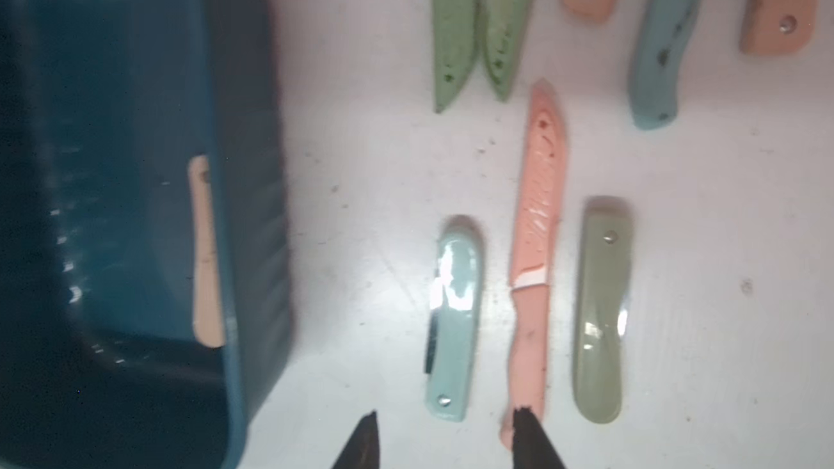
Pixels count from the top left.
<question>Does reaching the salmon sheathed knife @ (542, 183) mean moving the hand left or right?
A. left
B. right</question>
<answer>B. right</answer>
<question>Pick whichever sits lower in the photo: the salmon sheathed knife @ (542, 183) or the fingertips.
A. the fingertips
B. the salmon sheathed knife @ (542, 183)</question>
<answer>A. the fingertips</answer>
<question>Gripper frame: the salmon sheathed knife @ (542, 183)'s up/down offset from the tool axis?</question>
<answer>4 millimeters up</answer>
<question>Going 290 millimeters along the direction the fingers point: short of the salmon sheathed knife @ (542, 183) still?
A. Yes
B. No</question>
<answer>B. No</answer>
